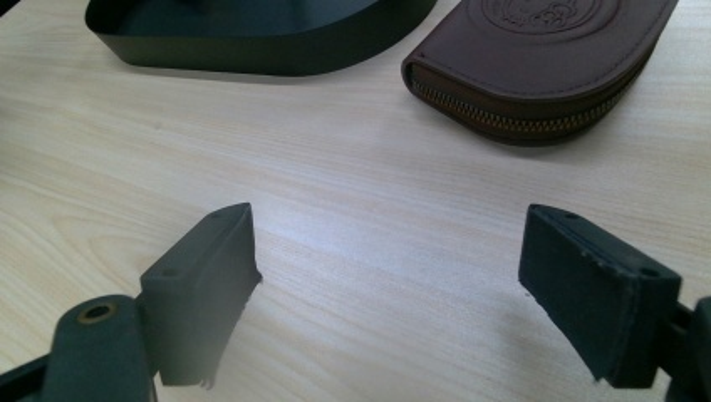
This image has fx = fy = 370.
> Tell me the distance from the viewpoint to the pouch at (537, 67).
The camera is 5.5 inches from the pouch at (537, 67).
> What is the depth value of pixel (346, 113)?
Maybe 7.7 inches.
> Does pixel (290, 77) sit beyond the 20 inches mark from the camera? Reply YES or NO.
NO
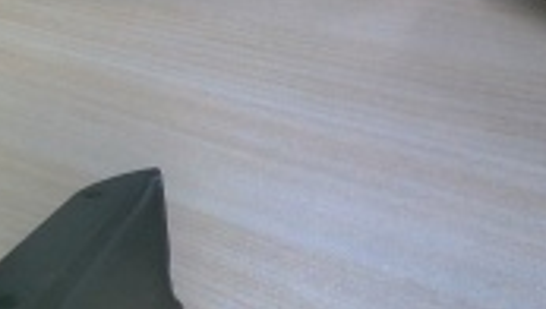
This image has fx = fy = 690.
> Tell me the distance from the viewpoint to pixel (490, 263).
The camera is 5.4 inches from pixel (490, 263).
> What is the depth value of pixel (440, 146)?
Maybe 6.1 inches.
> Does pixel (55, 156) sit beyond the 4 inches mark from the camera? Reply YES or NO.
YES
